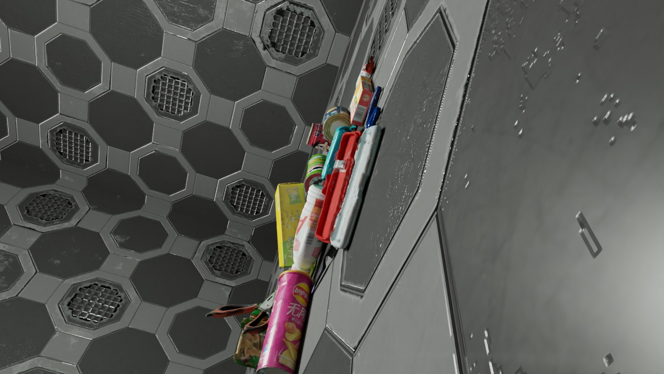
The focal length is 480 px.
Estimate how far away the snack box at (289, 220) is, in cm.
125.9
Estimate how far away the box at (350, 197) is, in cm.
79.4
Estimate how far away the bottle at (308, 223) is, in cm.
99.7
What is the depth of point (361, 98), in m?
1.03
